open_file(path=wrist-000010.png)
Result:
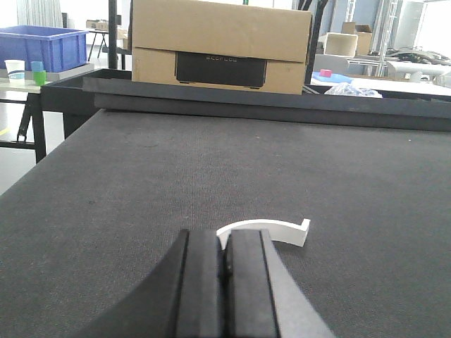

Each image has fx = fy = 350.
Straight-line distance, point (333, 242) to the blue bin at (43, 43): 1394 millimeters.
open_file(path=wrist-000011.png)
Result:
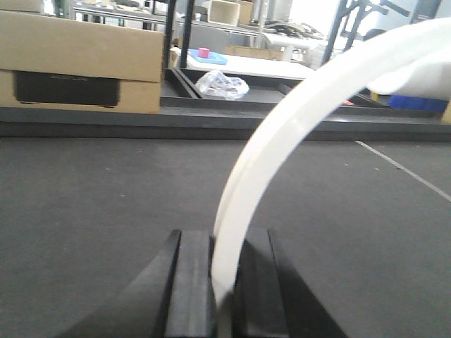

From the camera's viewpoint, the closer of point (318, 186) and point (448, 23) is point (448, 23).
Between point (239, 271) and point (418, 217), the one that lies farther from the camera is point (418, 217).
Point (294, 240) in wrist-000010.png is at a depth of 399 millimeters.
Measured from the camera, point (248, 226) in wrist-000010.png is 402 millimeters away.
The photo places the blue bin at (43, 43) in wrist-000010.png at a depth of 1394 millimeters.
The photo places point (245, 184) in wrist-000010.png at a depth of 551 millimeters.
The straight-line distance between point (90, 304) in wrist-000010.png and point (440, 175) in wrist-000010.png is 654 millimeters.
